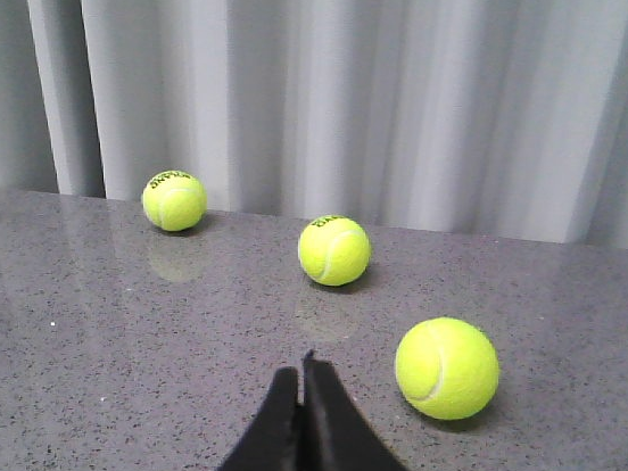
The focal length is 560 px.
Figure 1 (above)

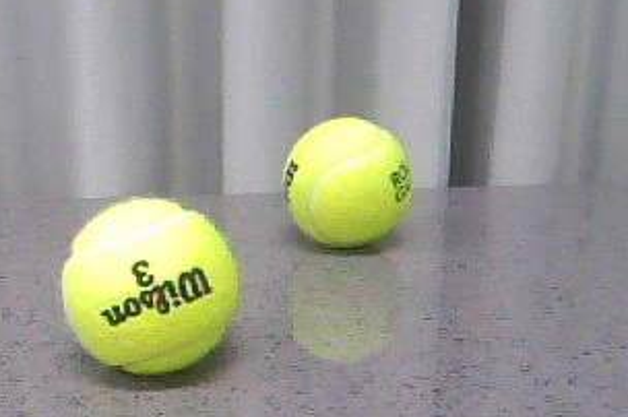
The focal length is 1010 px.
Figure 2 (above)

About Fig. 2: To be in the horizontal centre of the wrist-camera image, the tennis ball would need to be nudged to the right.
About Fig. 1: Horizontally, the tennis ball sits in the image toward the right.
